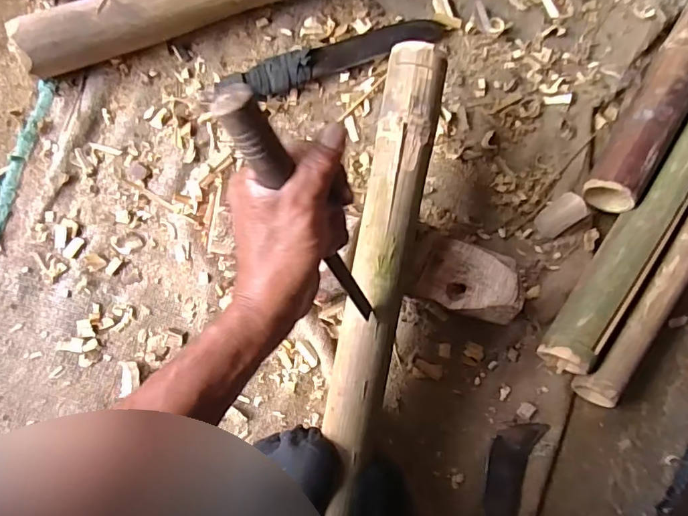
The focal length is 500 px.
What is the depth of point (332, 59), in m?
0.54
